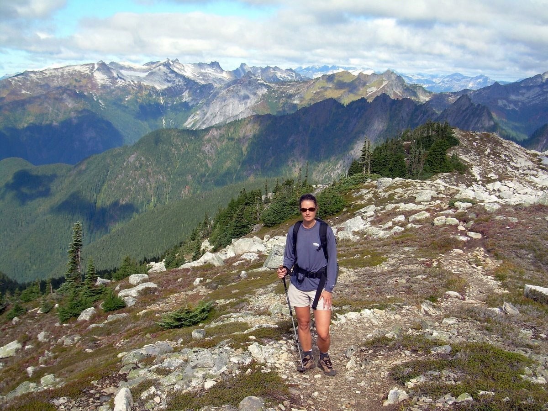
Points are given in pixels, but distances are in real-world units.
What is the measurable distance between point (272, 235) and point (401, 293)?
176 ft

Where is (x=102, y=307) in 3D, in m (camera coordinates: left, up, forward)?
(19.05, -11.29, 36.03)

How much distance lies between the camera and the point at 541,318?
540 inches

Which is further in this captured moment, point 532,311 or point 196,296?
point 196,296

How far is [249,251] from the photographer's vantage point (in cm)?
4803

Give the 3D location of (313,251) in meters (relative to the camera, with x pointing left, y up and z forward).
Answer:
(-1.22, -1.44, 10.16)

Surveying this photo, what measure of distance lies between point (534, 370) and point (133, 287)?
44465mm

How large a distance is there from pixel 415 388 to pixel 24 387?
18.2 metres

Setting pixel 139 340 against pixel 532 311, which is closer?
pixel 532 311

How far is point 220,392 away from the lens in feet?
31.5

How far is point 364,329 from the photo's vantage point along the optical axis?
14906 mm

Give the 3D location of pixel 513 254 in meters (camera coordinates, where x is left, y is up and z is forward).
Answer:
(-17.55, -3.60, 23.81)

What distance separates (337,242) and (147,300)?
941 inches

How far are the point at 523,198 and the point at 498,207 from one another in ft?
107

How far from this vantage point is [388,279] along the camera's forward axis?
22.5 m

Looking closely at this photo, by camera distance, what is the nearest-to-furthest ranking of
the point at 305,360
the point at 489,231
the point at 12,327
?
the point at 305,360, the point at 489,231, the point at 12,327

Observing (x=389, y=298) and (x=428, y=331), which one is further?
(x=389, y=298)

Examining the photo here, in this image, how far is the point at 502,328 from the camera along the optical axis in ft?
42.1

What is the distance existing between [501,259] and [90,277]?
2107 inches

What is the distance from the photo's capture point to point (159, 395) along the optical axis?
981 cm

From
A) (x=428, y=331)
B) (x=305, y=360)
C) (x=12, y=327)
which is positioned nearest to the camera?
(x=305, y=360)

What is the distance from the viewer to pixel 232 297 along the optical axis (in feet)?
86.1

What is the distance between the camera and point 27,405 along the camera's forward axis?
32.2 feet
